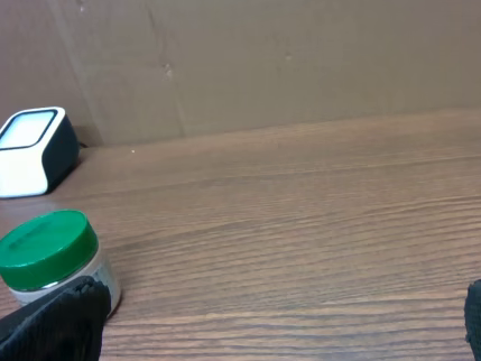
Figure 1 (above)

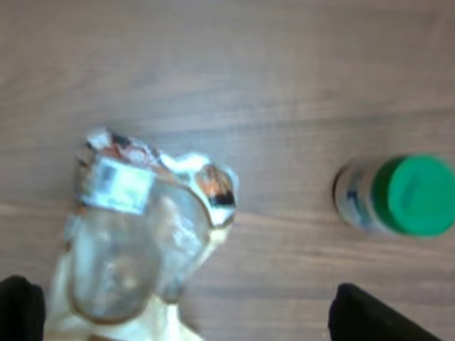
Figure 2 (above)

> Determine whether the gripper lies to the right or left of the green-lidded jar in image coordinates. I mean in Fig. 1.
Right
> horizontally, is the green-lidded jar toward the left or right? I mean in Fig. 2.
Right
